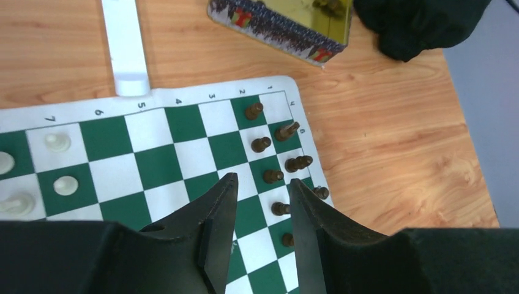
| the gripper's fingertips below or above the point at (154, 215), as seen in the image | above |
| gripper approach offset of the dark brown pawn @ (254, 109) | 13.6 centimetres |
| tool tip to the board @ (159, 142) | 15.1 centimetres |
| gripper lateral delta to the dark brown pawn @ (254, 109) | 1.2 centimetres left |
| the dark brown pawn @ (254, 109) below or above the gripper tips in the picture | above |
